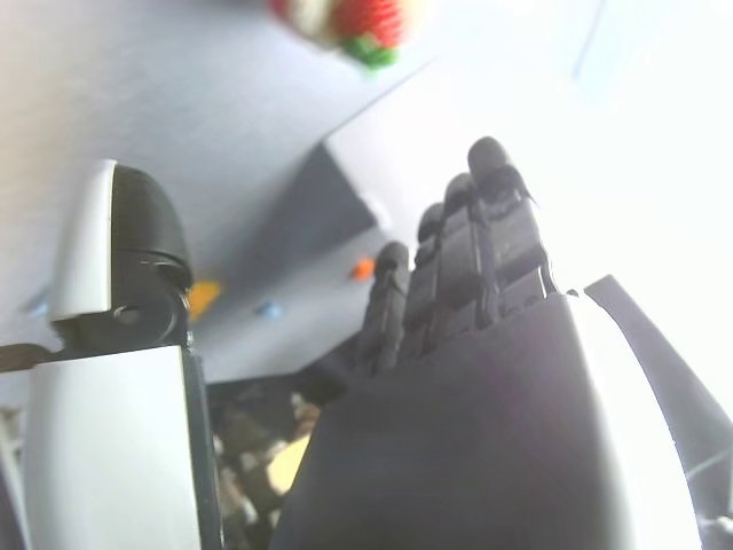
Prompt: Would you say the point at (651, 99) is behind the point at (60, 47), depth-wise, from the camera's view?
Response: yes

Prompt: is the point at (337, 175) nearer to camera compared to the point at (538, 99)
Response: no

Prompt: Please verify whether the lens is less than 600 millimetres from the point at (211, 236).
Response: yes

